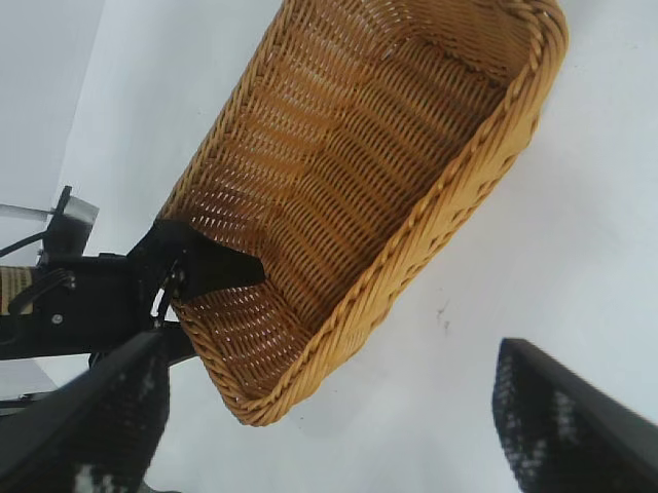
I want to know how far the spot at <240, 37> is from the camera.
Answer:
0.485 m.
From the camera's point of view, is the spot at <502, 219> more than 0.7 m away? True or false?
Answer:
False
Range to the spot at <596, 346>?
Answer:
It's roughly 0.270 m from the lens.
Report the depth value at the spot at <434, 286>.
Answer:
The camera is 0.329 m from the spot at <434, 286>.
Along the viewing direction, how far away is the spot at <215, 60>?
Answer:
Maybe 0.501 m.
